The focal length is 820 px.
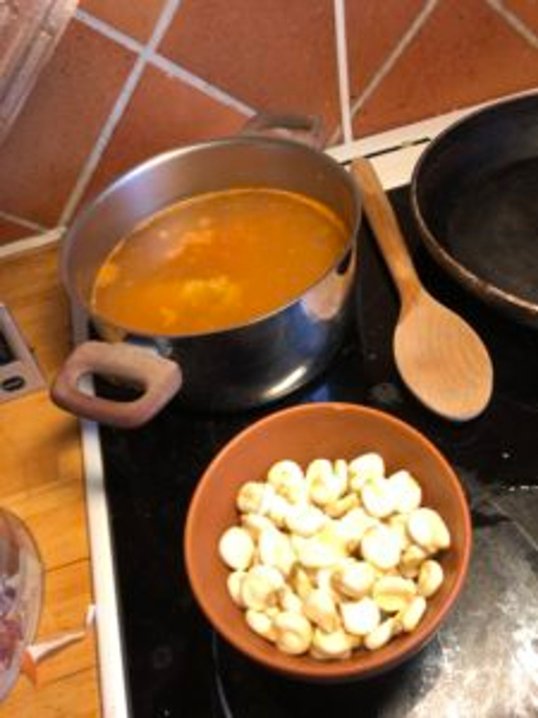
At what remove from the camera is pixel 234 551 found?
0.48 metres

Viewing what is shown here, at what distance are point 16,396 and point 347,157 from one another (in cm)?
37

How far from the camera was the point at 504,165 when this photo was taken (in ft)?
2.26

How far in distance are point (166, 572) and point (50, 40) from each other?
364 millimetres

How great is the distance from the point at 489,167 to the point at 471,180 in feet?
0.07

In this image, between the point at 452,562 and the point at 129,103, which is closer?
the point at 452,562

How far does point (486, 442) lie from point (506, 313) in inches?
3.4

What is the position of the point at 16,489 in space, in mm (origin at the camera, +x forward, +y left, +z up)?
(596, 183, -95)

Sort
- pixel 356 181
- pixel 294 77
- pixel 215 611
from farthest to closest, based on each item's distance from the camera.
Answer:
pixel 294 77
pixel 356 181
pixel 215 611

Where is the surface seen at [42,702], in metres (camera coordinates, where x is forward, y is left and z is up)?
(0.49, 0.13, -0.20)

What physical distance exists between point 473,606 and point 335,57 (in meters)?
0.46

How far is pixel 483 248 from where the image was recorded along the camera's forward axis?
63cm

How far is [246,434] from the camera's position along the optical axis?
1.65ft

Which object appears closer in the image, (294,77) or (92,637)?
(92,637)

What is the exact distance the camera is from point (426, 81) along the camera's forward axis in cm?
75

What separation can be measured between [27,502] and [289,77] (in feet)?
1.35

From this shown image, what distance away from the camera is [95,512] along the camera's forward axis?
1.85 ft

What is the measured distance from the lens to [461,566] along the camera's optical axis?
43 centimetres

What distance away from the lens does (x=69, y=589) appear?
1.75 feet

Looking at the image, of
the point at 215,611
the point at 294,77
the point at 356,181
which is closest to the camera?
the point at 215,611

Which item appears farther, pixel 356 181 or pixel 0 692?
pixel 356 181

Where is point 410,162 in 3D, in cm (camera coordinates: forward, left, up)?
(75, -13, 18)

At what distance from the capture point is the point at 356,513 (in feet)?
1.59
